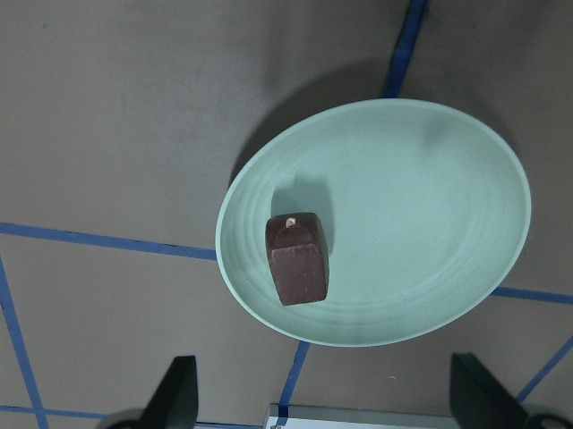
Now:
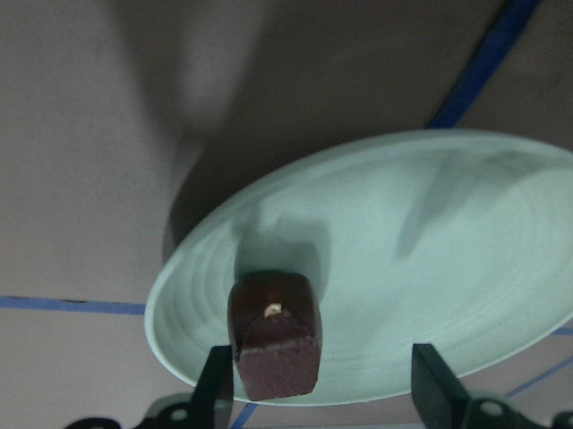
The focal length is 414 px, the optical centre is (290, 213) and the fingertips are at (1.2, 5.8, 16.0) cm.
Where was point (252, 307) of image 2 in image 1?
[279, 224]
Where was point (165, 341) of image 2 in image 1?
[228, 266]
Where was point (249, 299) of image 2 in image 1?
[278, 222]
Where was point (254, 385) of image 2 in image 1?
[283, 285]
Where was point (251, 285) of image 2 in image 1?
[279, 217]
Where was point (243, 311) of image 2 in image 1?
[274, 228]
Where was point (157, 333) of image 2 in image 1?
[222, 254]
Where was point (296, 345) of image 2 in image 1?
[306, 246]
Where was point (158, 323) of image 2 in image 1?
[223, 245]
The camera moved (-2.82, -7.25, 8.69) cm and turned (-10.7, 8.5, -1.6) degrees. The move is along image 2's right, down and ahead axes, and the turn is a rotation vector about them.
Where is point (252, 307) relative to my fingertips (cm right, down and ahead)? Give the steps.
In image 1: (279, 224)
Lens distortion: small
Corrected for the turn = (279, 224) rotated by (10.7, -8.5, 1.6) degrees = (217, 144)
Shift in y = 144 - 307 = -163 px
Pixels from centre = 144 - 213 = -69 px
Depth = (focal length × move down - pixels from centre × move ahead) / shift = (414 × (-7.25) - (-69) × 8.69) / (-163) = (-3001.5 - (-599.61)) / (-163) = -2401.89 / (-163) = 14.7 cm
Right of the camera = (x - centre x) × depth / focal length = (252 - 290) × 14.7 / 414 = -1.3 cm
Down from the camera = (y - centre y) × depth / focal length = (307 - 213) × 14.7 / 414 = 3.3 cm
Offset = (right, down, depth) - fingertips = (-1.3, 3.3, 14.7) - (1.2, 5.8, 16.0) = (-2.5, -2.5, -1.3) cm
Between the fingers? no
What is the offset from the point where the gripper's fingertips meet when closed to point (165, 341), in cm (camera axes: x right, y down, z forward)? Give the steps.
In image 1: (228, 266)
Lens distortion: small
Corrected for the turn = (228, 266) rotated by (10.7, -8.5, 1.6) degrees = (163, 186)
Shift in y = 186 - 341 = -155 px
Pixels from centre = 186 - 213 = -27 px
Depth = (focal length × move down - pixels from centre × move ahead) / shift = (414 × (-7.25) - (-27) × 8.69) / (-155) = (-3001.5 - (-234.63)) / (-155) = -2766.87 / (-155) = 17.9 cm
Right of the camera = (x - centre x) × depth / focal length = (165 - 290) × 17.9 / 414 = -5.4 cm
Down from the camera = (y - centre y) × depth / focal length = (341 - 213) × 17.9 / 414 = 5.5 cm
Offset = (right, down, depth) - fingertips = (-5.4, 5.5, 17.9) - (1.2, 5.8, 16.0) = (-6.6, -0.3, 1.9) cm
Between the fingers? no
